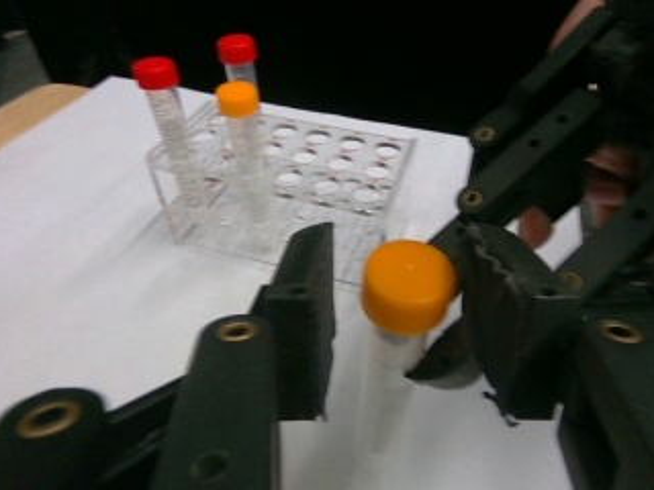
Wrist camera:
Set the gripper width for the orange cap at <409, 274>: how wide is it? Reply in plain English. The span of the orange cap at <409, 274> from edge to edge is 0.8 inches.
